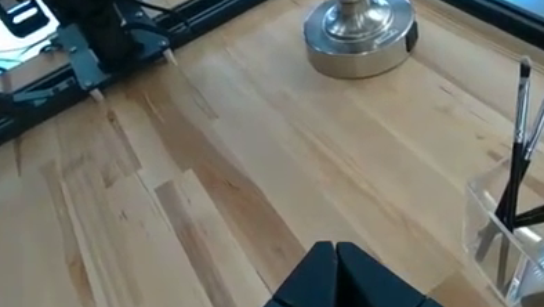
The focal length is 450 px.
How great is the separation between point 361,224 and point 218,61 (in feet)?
1.026

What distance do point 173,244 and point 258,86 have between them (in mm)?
213

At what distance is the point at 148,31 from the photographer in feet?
2.019

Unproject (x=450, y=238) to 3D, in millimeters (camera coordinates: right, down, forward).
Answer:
(140, 66, 339)

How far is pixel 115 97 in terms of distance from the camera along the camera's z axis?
0.596 m

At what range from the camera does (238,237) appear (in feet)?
1.299

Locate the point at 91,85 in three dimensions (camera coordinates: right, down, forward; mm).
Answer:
(-227, -86, 585)

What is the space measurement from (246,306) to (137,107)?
0.317 m

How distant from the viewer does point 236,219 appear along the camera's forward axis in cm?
41.0

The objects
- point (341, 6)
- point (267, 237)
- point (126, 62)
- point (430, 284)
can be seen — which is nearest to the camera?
point (430, 284)

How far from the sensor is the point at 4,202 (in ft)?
1.694

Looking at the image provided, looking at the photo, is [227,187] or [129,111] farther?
[129,111]

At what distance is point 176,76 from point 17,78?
25.7cm

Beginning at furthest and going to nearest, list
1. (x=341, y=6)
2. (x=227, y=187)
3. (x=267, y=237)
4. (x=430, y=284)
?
(x=341, y=6)
(x=227, y=187)
(x=267, y=237)
(x=430, y=284)

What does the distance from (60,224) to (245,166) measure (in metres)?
0.201

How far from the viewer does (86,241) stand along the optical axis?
1.452 feet

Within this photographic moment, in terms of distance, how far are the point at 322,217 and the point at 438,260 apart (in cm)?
10.3

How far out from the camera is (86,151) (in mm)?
538

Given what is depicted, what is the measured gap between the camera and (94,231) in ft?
1.469

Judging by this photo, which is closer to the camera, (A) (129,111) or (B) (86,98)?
(A) (129,111)

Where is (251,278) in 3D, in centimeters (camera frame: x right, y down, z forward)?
(-1.6, 10.3, 36.5)

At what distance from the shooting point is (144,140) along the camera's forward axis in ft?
1.713

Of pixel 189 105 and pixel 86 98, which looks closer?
pixel 189 105
